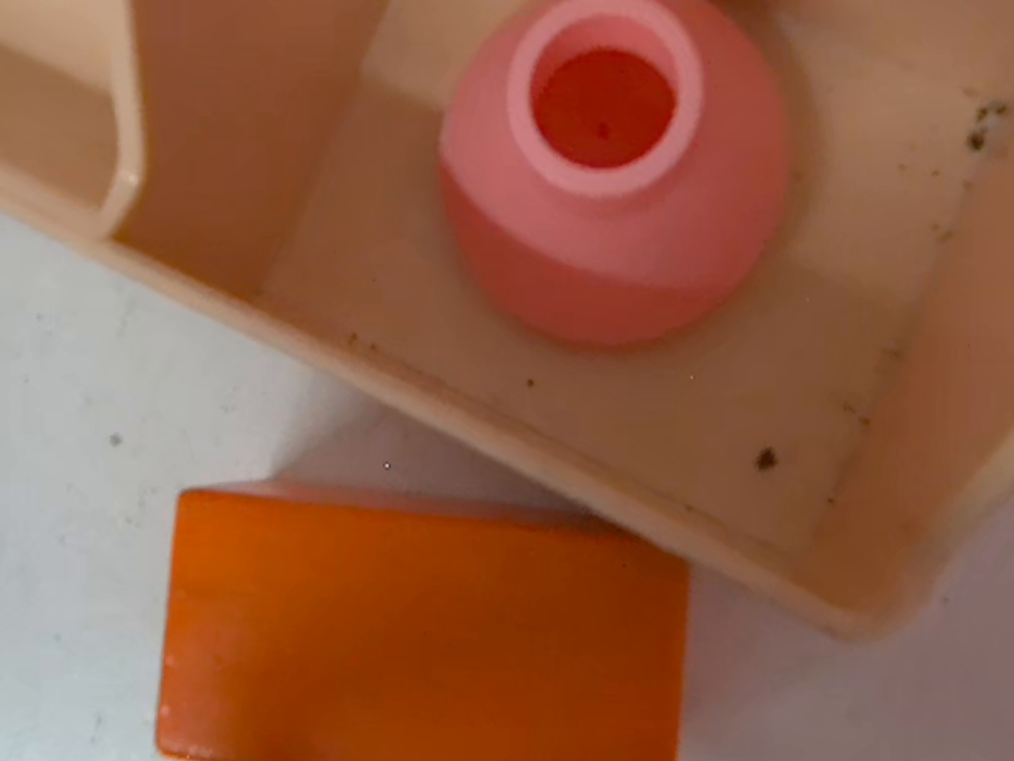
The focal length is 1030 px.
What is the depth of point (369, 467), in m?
0.15
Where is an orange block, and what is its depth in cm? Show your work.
Pixel: (426, 653)
Edge pixels: (166, 620), (683, 683)
Apparent span = sqrt((683 - 166)^2 + (683 - 620)^2) = 521 px
Actual span ≈ 6.0 cm
Depth = focal length * actual span / apparent span = 1030 * 6.0 / 521 = 11.9 cm
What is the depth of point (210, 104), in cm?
11.0
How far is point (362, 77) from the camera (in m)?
0.14
